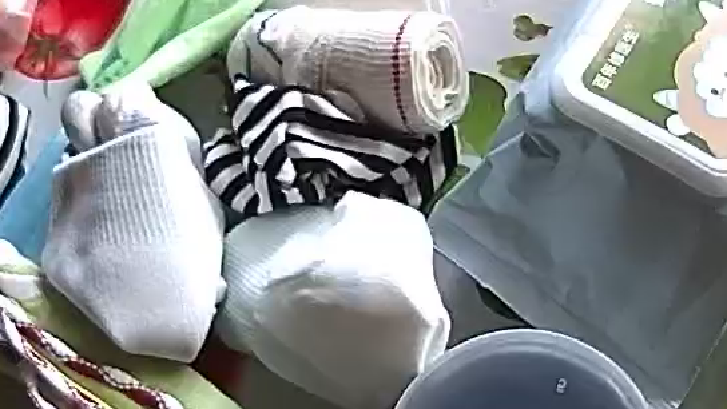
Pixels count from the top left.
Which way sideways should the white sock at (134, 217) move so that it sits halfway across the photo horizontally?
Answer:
right
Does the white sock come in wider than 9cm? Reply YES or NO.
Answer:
NO
